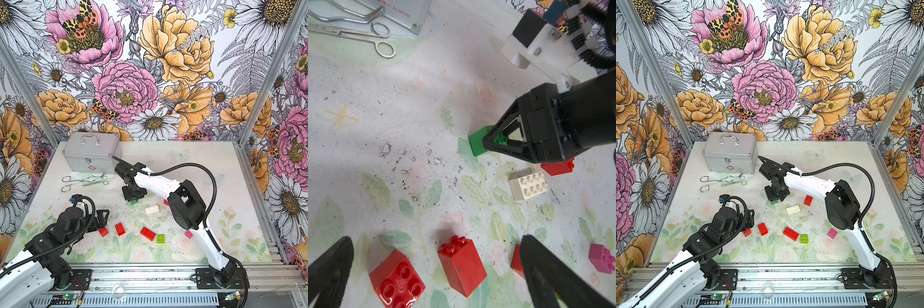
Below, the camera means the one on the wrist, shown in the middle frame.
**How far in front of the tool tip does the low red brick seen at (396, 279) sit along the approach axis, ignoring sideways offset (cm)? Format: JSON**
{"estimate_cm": 2.0}

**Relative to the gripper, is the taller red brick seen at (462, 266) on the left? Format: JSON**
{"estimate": false}

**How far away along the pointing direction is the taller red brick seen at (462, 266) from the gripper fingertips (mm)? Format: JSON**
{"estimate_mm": 45}

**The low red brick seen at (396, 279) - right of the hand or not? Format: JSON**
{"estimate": false}

